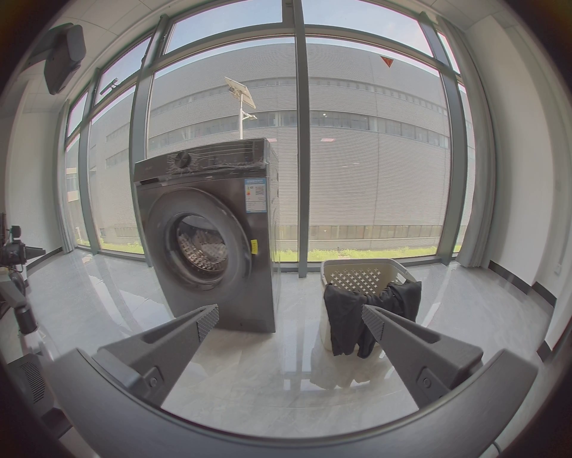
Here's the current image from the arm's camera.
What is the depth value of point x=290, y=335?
about 26.4in
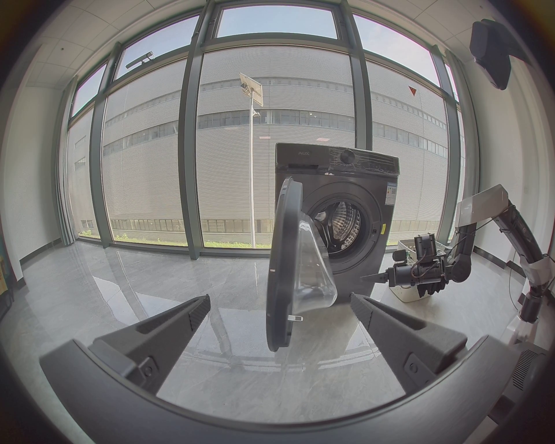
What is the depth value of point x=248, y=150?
about 45.8in
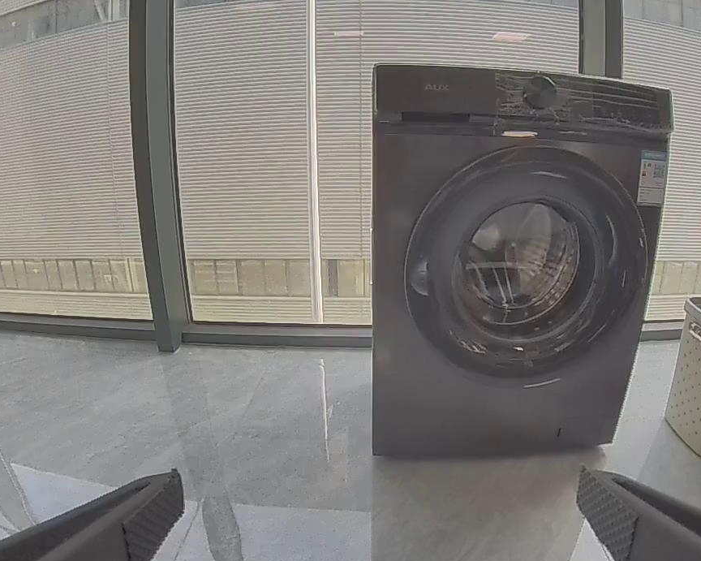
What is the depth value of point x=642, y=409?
about 40.5in
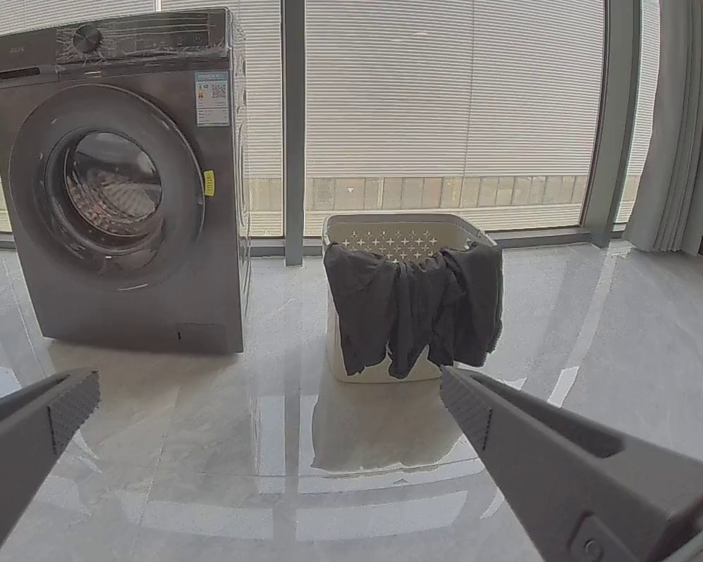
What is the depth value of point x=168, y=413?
about 30.0in
